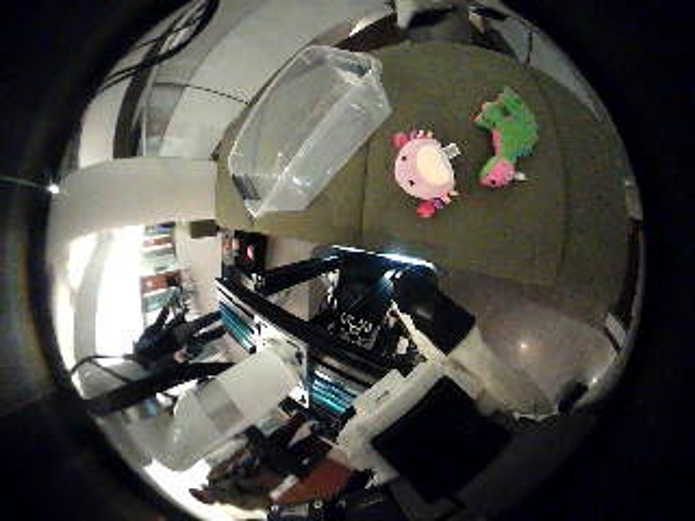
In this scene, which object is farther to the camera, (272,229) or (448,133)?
(272,229)

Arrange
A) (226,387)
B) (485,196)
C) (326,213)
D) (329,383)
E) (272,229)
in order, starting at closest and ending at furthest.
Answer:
(226,387) < (329,383) < (485,196) < (326,213) < (272,229)

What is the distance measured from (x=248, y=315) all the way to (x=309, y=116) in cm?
64.8

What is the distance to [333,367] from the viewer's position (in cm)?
23.2

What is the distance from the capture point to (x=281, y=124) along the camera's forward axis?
0.439 metres

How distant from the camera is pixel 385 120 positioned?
35.6 cm

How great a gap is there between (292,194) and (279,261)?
112.4 centimetres

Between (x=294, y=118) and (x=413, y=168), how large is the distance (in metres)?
0.468

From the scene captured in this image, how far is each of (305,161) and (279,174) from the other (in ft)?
1.000

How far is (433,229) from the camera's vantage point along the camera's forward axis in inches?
13.99

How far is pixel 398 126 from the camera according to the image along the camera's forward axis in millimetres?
344

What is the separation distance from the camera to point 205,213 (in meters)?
1.169

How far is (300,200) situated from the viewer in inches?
18.03

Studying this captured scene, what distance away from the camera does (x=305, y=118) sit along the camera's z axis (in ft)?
1.514

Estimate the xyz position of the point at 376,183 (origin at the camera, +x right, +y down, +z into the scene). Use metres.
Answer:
(0.086, -0.196, 0.411)

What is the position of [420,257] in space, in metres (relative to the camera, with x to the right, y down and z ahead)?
(0.188, 0.002, 0.387)

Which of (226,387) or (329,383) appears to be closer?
(226,387)

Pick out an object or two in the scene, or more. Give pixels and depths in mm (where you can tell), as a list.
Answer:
- clear plastic container (309,124)
- round pink plush toy (426,172): 258 mm
- olive-green cloth-covered table (511,233)
